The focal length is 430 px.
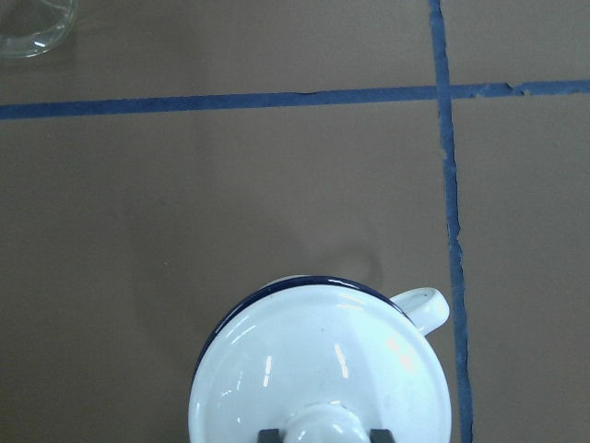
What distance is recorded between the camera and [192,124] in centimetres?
29.0

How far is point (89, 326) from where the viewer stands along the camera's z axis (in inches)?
11.07

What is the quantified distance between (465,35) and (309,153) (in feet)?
0.459

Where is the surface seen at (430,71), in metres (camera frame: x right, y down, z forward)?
(0.095, -0.107, 0.301)

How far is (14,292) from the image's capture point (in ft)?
0.916

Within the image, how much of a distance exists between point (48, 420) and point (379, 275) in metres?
0.237

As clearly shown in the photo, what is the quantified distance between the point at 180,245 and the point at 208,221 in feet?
0.081

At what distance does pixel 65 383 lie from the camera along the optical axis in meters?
0.279

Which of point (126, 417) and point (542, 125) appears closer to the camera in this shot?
point (126, 417)

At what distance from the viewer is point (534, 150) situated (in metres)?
0.303

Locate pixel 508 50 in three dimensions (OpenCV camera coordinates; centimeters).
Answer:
(15.2, -12.4, 30.4)

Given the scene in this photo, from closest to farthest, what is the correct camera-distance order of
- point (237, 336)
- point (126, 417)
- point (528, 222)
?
point (237, 336), point (126, 417), point (528, 222)

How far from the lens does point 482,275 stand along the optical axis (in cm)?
29.7

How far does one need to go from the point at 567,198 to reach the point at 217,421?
276mm

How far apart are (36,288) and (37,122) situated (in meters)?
0.110

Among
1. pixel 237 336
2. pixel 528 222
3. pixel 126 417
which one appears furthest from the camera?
pixel 528 222

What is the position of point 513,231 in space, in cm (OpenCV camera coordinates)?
(15.2, 0.5, 30.0)

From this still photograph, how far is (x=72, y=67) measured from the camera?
28.7 centimetres

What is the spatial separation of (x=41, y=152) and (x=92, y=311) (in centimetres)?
11.1

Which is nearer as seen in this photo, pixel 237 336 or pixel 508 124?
pixel 237 336

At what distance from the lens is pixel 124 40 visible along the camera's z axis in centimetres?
29.0

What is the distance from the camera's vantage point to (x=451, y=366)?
0.962ft
